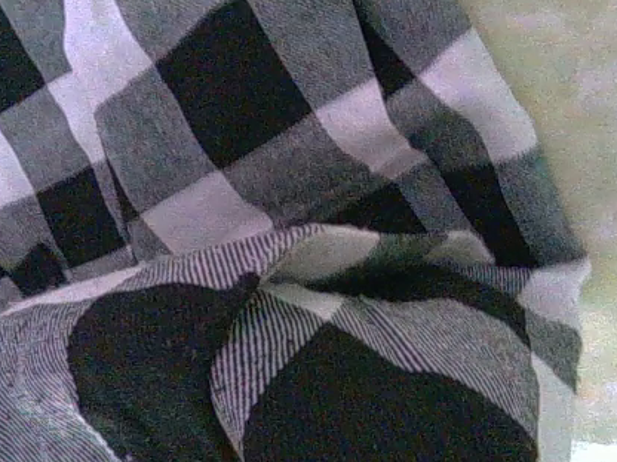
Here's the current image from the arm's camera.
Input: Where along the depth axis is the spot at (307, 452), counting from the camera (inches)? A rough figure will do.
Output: Somewhere near 3 inches.
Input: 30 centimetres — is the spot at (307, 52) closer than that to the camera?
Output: yes
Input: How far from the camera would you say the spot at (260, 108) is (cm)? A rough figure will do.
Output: Around 18 centimetres.
